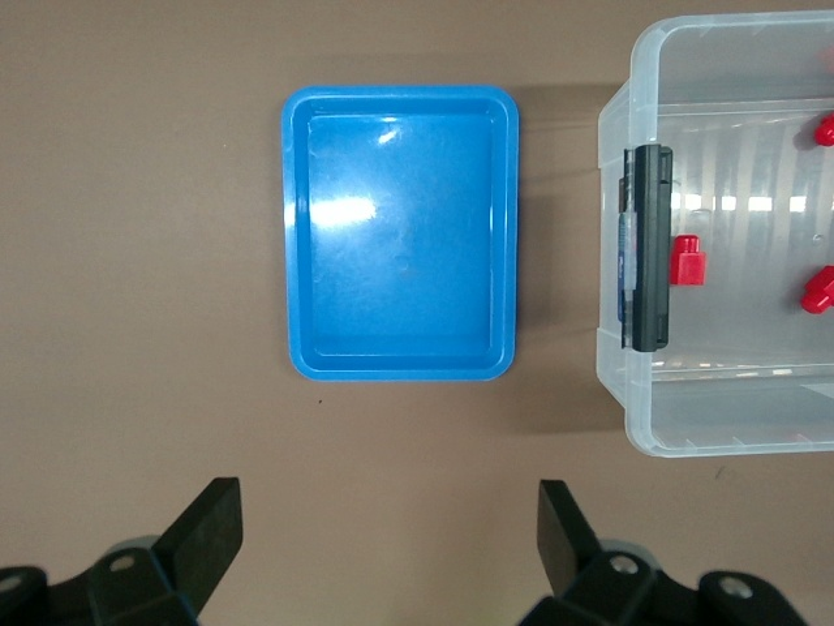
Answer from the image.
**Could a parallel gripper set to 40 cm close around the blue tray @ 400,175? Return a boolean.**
true

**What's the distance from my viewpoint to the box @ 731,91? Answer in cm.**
approximately 56.8 cm

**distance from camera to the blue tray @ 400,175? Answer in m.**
approximately 0.593 m

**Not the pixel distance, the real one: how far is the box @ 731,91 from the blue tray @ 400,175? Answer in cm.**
approximately 38.8 cm

